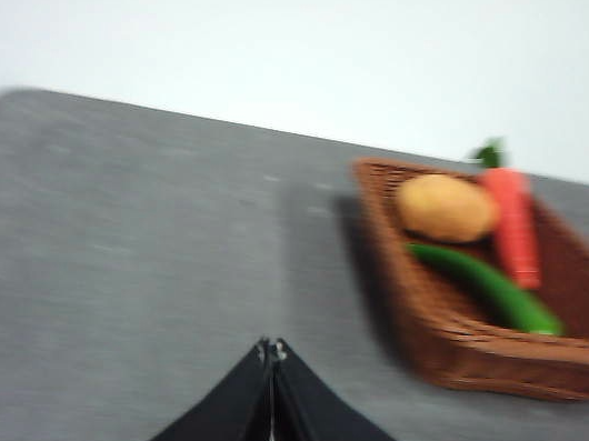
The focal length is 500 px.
Should a person facing the camera turn right to look at the pepper at 486,288?
(A) yes (B) no
Answer: B
Suppose the wrist-camera picture is spun 180 degrees. Of the yellow-orange fruit at 447,207 or the pepper at 486,288, which ends up closer to the image's top?
(A) the yellow-orange fruit (B) the pepper
Answer: B
